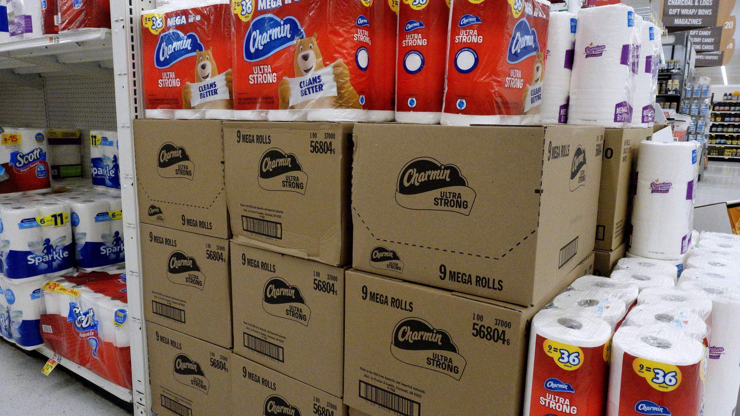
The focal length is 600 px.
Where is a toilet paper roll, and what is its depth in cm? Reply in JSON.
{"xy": [675, 300], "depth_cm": 107.3}
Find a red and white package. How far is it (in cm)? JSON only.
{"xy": [90, 323], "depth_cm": 179.5}
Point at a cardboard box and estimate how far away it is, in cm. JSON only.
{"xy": [476, 206], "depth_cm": 99.5}
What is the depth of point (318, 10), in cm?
117.0
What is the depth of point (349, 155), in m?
1.162
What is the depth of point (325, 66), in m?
1.181
